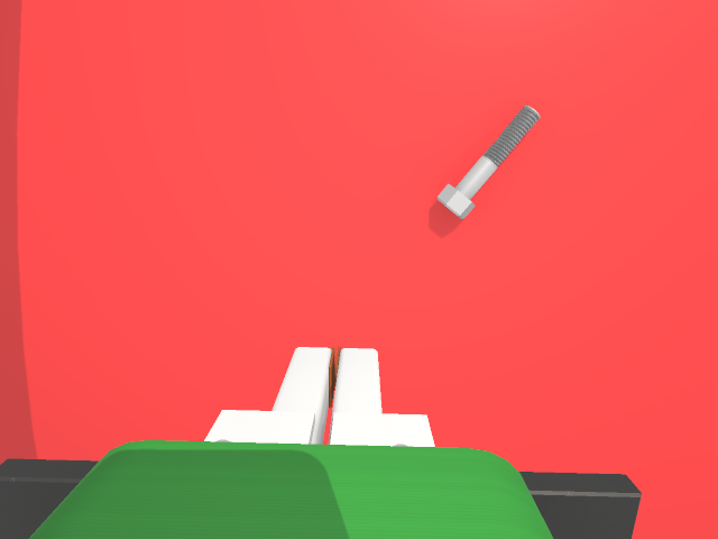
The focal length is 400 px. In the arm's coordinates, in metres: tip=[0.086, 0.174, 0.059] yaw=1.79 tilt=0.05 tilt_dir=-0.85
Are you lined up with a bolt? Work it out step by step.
Bolt: at (487, 164)
Where the gripper would land: (352, 294)
Gap right in the picture ≈ 0.065 m
Gap up in the picture ≈ 0.073 m
Picture right, in the arm's axes = (cos(yaw), sin(yaw)) = (cos(1.79), sin(1.79)) = (-0.217, 0.976)
Picture up, in the arm's axes = (-sin(yaw), cos(yaw)) = (-0.976, -0.217)
Move = gap right × picture right + gap up × picture up = 0.065 × (-0.217, 0.976) + 0.073 × (-0.976, -0.217) = (-0.085, 0.048) m
Goal = tip + move = (0.086, 0.174) + (-0.085, 0.048) = (0.001, 0.222) m
Distance to move = √((-0.085)² + 0.048²) = 0.098 m
Lined up (within 0.02 m)? 0.098 ≥ 0.02, so no
